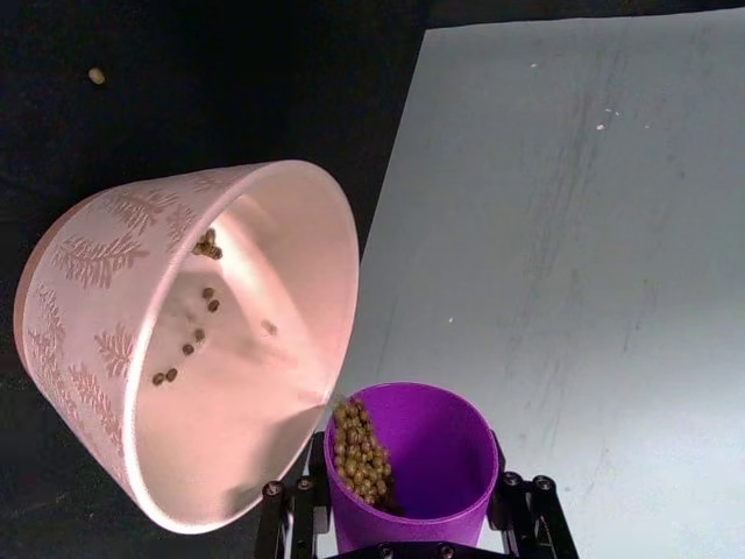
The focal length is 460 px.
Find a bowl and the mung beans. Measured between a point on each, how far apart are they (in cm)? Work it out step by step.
Bowl: at (80, 281), depth ≈ 12.9 cm
Mung beans: at (360, 447), depth ≈ 15.5 cm
Gap in the image plane ≈ 9.7 cm
Depth gap = 15.5 − 12.9 = 2.6 cm
Distance = √(gap in the image plane² + depth gap²) = √(9.7² + 2.6²) = 10.0 cm
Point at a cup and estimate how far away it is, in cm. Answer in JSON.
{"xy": [434, 460], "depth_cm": 15.9}
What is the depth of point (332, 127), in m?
0.321
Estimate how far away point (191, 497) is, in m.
0.158
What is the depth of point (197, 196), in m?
0.129
